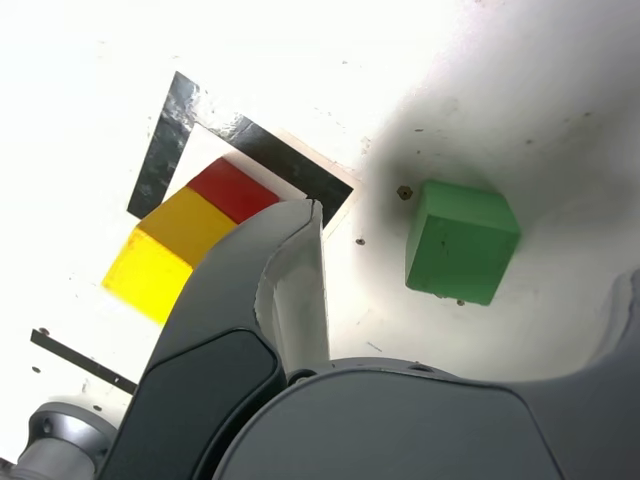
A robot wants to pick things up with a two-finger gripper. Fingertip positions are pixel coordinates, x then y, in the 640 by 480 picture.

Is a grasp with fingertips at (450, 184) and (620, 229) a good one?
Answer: No

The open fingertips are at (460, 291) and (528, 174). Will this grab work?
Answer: Yes

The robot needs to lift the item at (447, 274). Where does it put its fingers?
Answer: [[422, 294], [490, 147]]

